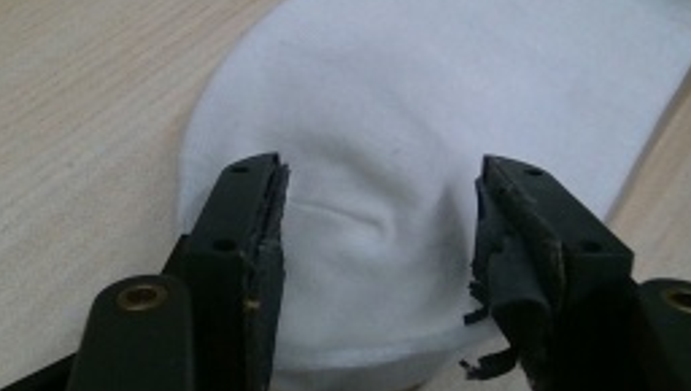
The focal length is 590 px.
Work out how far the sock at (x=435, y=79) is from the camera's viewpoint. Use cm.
Approximately 12.2cm.
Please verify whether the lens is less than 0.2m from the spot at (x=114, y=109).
Yes.
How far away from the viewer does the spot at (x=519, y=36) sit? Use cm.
Estimated at 13.7cm.
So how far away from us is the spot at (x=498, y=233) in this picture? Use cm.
Its depth is about 8.7cm.
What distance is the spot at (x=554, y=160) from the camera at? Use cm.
12.0cm, roughly.
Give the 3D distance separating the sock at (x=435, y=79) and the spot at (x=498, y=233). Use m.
It's about 0.046m.
